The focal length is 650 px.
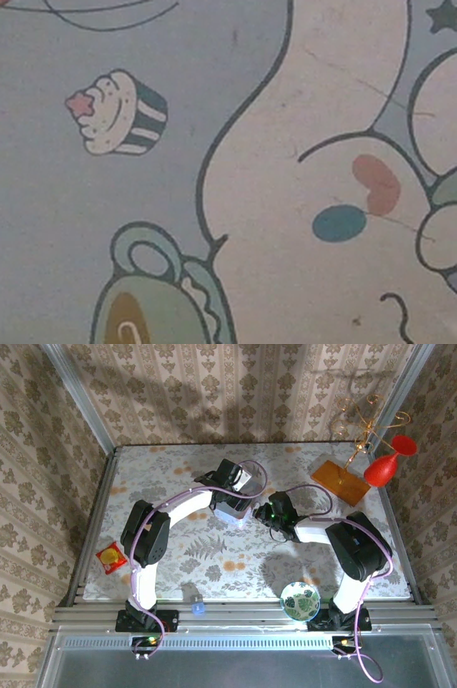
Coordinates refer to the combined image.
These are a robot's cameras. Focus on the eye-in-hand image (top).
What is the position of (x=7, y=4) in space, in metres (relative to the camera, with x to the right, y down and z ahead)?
(-0.037, -0.028, 0.108)

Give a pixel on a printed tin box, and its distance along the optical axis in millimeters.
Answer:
(223, 198), 100 millimeters

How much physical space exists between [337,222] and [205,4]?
4.1 cm

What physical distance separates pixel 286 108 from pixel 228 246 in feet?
0.08

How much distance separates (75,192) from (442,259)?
0.06 m

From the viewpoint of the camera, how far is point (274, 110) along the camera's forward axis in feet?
0.33

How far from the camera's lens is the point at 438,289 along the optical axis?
0.10 m

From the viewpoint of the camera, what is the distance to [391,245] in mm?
97

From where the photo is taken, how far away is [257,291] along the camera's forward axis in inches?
3.88

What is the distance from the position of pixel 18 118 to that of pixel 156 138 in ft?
0.08

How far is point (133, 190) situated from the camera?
102 mm

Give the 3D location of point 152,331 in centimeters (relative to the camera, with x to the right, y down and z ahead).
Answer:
(-1.2, 2.4, 10.0)

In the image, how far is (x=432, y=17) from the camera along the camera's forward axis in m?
0.10

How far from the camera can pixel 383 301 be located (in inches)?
3.81

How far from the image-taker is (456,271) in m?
0.10
